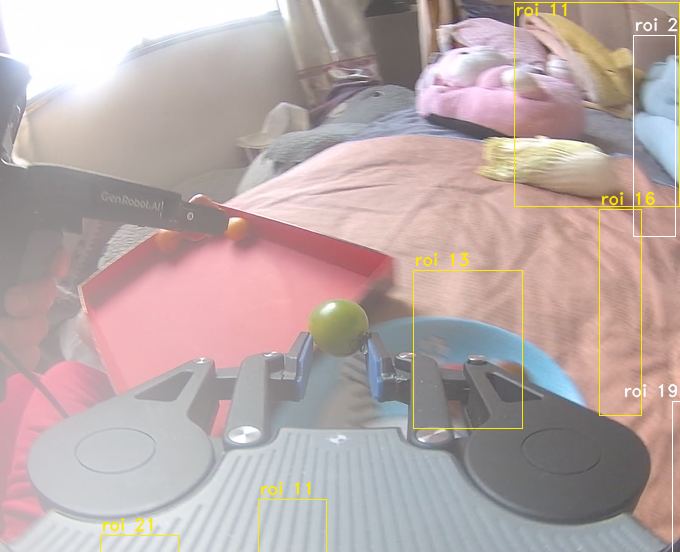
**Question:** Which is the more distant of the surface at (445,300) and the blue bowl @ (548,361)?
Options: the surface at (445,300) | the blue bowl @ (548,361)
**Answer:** the surface at (445,300)

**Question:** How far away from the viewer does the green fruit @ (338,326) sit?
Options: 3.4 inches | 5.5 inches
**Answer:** 5.5 inches

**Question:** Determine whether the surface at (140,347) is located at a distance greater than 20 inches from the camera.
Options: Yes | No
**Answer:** No

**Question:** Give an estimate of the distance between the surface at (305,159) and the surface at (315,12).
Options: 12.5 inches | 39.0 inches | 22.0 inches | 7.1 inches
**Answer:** 39.0 inches

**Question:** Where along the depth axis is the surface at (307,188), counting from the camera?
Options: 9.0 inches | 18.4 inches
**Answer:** 18.4 inches

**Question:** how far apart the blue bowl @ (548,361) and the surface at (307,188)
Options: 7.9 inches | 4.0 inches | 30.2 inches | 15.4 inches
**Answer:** 15.4 inches

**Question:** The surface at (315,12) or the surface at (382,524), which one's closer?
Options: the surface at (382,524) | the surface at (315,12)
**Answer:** the surface at (382,524)

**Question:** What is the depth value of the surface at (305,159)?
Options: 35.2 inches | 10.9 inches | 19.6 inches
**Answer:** 35.2 inches

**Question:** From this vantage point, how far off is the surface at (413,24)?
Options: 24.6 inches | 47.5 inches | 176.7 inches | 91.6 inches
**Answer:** 47.5 inches

